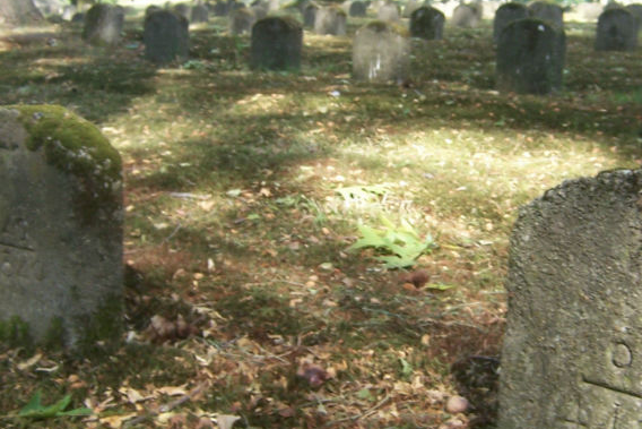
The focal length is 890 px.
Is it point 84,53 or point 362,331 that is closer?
point 362,331

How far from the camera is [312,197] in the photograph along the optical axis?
22.0ft

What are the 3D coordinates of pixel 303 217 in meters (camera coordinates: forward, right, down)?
(6.41, -0.12, 0.02)

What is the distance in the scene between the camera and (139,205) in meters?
6.56

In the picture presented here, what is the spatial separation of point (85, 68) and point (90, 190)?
7.40 m

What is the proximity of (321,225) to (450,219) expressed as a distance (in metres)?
0.97

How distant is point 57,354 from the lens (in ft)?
14.4

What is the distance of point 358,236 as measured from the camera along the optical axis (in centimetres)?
614

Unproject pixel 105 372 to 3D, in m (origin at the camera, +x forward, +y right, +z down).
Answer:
(4.26, -1.02, 0.75)

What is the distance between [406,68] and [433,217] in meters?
5.03

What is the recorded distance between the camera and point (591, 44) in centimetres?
1704

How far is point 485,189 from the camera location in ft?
23.1

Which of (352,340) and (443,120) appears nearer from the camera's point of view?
(352,340)

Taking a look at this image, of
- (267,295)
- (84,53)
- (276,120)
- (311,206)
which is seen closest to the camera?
(267,295)

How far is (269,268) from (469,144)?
10.7 feet

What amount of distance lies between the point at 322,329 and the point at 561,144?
14.1 feet

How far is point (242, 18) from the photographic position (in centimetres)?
1683

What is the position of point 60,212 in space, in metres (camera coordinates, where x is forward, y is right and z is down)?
(4.24, -1.22, -0.01)

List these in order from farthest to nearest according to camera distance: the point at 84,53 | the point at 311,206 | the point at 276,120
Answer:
1. the point at 84,53
2. the point at 276,120
3. the point at 311,206

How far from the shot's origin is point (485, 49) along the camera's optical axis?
50.1ft

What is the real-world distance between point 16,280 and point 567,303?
2749 millimetres

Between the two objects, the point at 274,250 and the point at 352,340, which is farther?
the point at 274,250

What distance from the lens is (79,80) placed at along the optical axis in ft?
33.9
